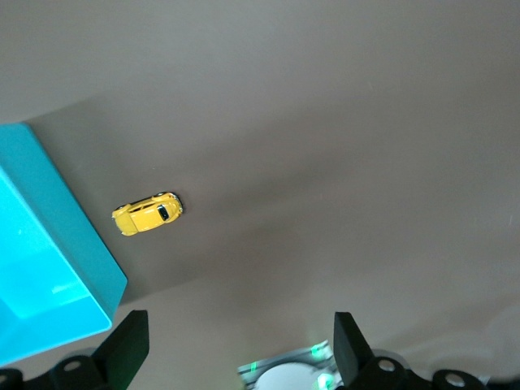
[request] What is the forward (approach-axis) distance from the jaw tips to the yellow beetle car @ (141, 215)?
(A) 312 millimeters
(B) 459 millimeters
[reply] A
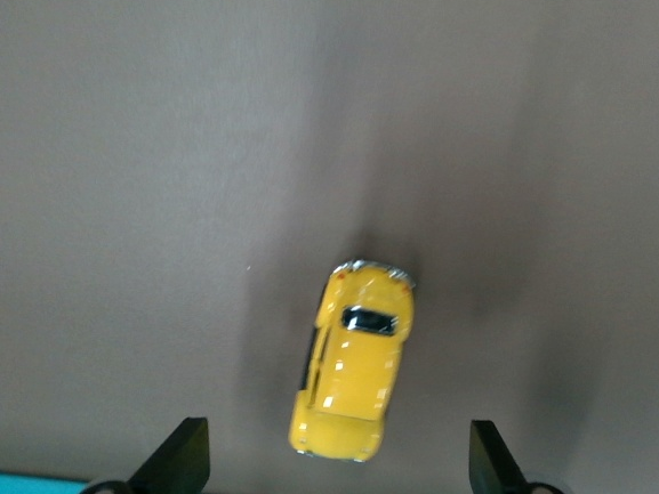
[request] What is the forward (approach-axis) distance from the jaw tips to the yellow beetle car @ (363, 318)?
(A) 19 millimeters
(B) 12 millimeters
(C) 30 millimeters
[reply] C
